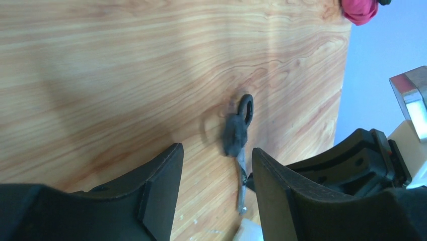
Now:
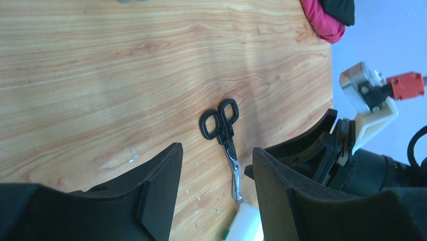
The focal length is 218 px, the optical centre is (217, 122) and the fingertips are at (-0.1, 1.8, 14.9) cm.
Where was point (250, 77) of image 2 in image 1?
[269, 62]
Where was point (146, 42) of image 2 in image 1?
out of view
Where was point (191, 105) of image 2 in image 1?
[194, 101]
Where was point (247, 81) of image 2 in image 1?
[266, 67]
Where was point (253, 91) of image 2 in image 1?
[271, 80]
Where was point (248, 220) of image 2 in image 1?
[249, 238]
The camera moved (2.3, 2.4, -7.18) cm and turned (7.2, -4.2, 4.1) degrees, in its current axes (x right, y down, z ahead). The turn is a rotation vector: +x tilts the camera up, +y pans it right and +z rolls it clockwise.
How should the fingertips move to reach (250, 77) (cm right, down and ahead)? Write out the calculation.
In image 1: (269, 62)
Lens distortion: small
Corrected for the turn = (269, 62) rotated by (-7.2, 4.2, -4.1) degrees = (281, 86)
Shift in x = 281 - 250 = 31 px
Pixels from centre = 281 - 217 = 64 px
Depth = (focal length * move right - pixels from centre * move ahead) / shift = (218 * 2.3 - 64 * (-7.18)) / 31 = (501.4 - (-459.52)) / 31 = 960.92 / 31 = 31.0 cm
Right of the camera = (x - centre x) * depth / focal length = (250 - 217) * 31.0 / 218 = 4.7 cm
Down from the camera = (y - centre y) * depth / focal length = (77 - 122) * 31.0 / 218 = -6.4 cm
Offset = (right, down, depth) - fingertips = (4.7, -6.4, 31.0) - (-0.1, 1.8, 14.9) = (4.8, -8.2, 16.1) cm
Is that point where the fingertips would close? no
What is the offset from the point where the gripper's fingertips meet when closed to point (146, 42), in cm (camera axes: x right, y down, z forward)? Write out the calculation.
In image 1: out of view, so can't triangulate
Depth ~ 19.0 cm
Right of the camera = (x - centre x) * depth / focal length = (146 - 217) * 19.0 / 218 = -6.2 cm
Down from the camera = (y - centre y) * depth / focal length = (42 - 122) * 19.0 / 218 = -7.0 cm
Offset = (right, down, depth) - fingertips = (-6.2, -7.0, 19.0) - (-0.1, 1.8, 14.9) = (-6.1, -8.8, 4.1) cm
Is that point where the fingertips would close? no
